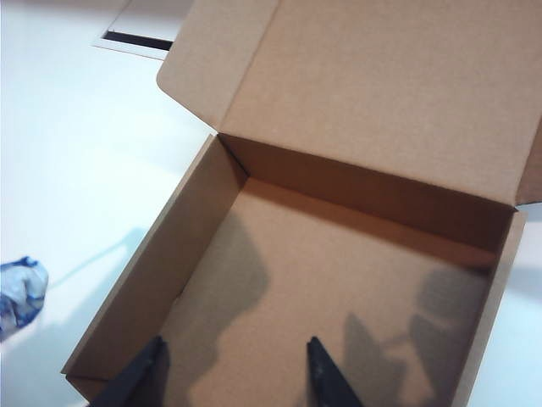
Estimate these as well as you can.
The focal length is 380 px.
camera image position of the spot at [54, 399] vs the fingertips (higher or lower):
lower
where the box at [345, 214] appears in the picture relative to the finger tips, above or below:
above
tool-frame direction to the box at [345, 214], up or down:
down
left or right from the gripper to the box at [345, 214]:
right
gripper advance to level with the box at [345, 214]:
17.5cm
